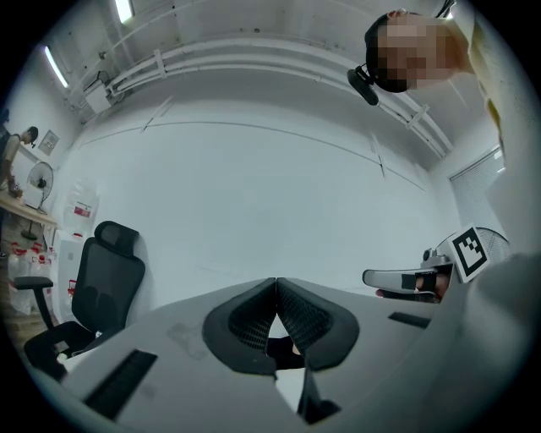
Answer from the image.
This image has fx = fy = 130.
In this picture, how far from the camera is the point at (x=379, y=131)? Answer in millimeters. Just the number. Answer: 1231
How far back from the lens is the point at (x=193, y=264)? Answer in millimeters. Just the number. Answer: 586
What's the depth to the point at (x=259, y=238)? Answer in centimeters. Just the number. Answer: 66.9
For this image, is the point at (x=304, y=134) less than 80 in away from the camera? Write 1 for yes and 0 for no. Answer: 1
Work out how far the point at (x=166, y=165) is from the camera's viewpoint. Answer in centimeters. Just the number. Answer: 74.4
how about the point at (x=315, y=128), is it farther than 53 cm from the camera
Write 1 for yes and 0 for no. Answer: 1
